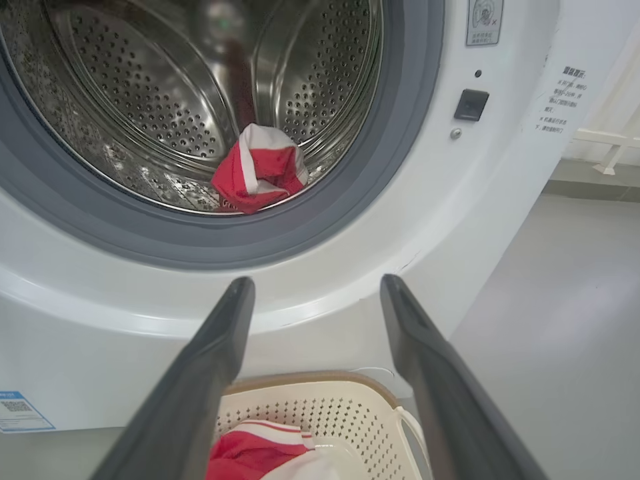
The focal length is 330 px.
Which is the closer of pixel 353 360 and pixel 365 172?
pixel 365 172

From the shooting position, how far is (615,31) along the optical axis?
20.3 centimetres

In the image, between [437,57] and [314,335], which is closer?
[437,57]

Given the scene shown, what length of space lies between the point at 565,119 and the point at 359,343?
29.6 cm

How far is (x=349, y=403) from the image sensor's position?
42.7cm

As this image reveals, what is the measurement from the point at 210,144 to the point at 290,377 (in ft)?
1.338

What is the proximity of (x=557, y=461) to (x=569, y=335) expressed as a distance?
30.9 centimetres

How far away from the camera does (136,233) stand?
27.2 centimetres

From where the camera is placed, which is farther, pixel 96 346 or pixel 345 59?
pixel 345 59

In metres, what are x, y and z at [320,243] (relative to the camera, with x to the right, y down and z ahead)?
(0.001, 0.004, 0.306)

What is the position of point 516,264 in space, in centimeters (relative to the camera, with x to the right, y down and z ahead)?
(53.9, 6.7, 89.0)

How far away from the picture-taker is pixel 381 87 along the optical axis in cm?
24.1

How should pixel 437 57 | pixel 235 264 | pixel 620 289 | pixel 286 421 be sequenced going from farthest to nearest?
pixel 620 289, pixel 286 421, pixel 235 264, pixel 437 57

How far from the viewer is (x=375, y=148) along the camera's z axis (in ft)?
0.827

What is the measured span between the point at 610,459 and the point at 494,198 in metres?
0.534

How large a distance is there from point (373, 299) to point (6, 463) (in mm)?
512

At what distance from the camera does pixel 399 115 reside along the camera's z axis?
0.235m

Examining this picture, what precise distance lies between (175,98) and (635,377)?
1.000 m

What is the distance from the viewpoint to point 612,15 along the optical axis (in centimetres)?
19.7

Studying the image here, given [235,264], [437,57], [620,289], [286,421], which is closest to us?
[437,57]

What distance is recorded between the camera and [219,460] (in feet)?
1.172

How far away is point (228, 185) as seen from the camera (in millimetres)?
333

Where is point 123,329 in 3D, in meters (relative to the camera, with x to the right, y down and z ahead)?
(-0.186, 0.086, 0.307)
